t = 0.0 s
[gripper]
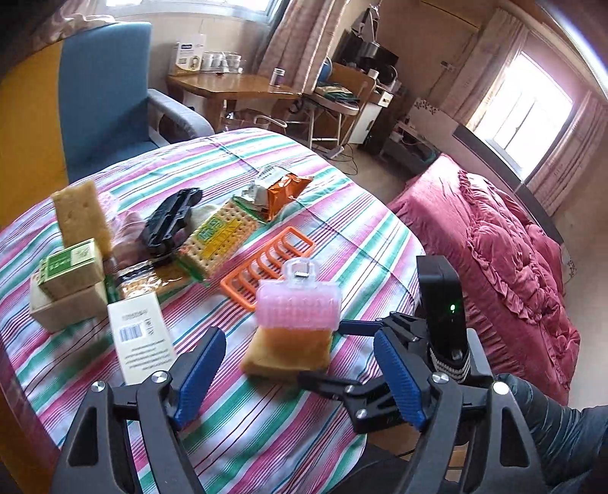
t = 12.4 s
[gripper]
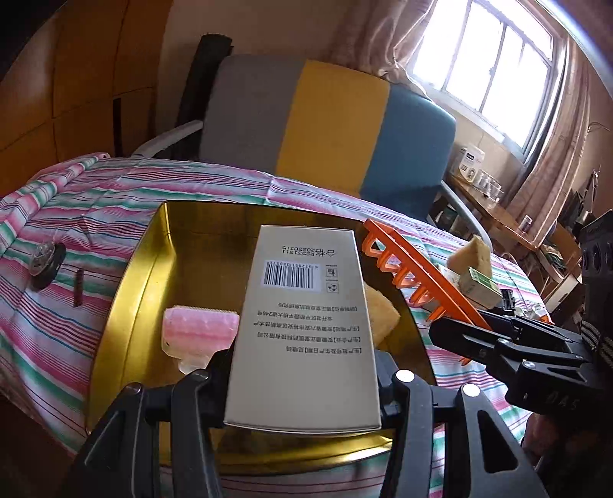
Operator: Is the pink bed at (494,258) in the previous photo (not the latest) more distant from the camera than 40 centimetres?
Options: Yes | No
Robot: Yes
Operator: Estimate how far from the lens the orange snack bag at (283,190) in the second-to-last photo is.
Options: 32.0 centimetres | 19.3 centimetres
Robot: 32.0 centimetres
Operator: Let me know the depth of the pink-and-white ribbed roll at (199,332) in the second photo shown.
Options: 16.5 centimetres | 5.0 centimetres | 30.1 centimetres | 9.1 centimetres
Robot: 16.5 centimetres
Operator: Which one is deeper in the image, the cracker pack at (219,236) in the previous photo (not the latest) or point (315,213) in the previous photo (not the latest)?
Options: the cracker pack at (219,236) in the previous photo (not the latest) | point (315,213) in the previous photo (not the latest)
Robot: point (315,213) in the previous photo (not the latest)
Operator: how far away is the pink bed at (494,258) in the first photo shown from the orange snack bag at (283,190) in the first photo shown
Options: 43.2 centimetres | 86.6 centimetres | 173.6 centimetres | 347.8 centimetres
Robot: 86.6 centimetres
